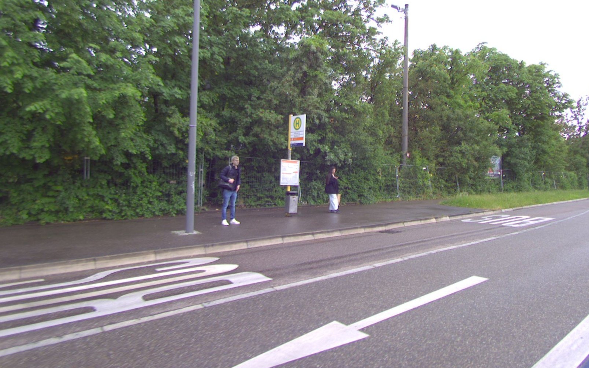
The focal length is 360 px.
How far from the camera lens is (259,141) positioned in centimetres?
1494

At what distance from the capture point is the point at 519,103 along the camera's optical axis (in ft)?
103

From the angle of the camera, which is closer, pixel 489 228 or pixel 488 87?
pixel 489 228

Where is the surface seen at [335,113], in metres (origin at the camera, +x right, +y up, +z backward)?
(1.80, 2.96, -15.77)

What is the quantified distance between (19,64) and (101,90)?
1.63 metres

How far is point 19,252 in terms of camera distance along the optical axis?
6629 mm

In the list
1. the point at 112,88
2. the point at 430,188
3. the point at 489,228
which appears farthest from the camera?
the point at 430,188

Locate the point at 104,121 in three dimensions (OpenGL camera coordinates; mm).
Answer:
(-5012, 1598, -9846)

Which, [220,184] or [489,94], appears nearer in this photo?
[220,184]

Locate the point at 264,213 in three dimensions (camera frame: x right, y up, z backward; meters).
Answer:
(-1.03, -0.99, -12.74)

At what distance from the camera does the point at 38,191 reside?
33.8ft

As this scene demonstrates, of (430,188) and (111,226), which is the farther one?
(430,188)

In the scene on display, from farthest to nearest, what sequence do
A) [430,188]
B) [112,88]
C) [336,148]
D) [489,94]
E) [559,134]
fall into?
[559,134] > [489,94] > [430,188] > [336,148] > [112,88]

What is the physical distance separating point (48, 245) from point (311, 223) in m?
6.15

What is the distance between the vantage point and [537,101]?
31300 mm

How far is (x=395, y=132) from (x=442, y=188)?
4.78 metres

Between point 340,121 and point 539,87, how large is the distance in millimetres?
25238

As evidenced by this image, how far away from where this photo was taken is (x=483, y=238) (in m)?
9.20

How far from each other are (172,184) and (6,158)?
4435 mm

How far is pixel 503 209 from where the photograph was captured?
16.7m

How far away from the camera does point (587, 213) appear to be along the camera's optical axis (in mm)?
16053

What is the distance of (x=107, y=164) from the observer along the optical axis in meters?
11.6

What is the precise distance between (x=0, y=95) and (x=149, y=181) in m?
4.30
